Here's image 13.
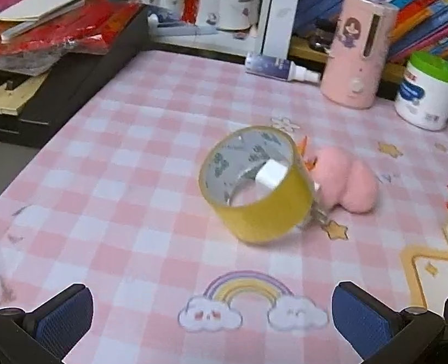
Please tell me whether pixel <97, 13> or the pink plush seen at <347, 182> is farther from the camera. pixel <97, 13>
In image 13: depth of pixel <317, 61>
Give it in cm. 66 cm
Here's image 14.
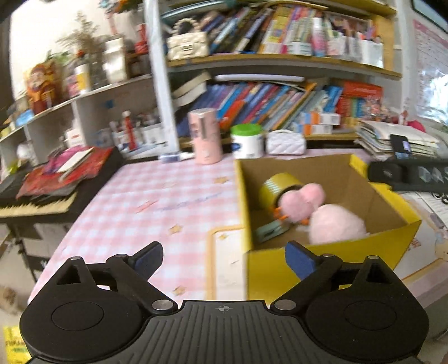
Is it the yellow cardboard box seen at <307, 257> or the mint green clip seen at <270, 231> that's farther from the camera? the mint green clip
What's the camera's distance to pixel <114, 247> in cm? 36 cm
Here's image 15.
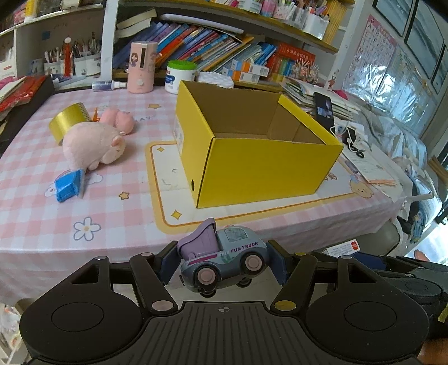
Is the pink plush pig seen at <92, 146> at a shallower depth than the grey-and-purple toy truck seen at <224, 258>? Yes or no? no
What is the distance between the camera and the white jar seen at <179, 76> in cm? 55 cm
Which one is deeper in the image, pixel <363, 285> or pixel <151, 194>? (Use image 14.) pixel <151, 194>
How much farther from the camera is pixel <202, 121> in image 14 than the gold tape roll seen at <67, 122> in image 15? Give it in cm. 30 cm
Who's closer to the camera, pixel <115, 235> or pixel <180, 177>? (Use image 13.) pixel <115, 235>
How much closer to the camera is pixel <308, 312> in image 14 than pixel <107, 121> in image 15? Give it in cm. 29 cm
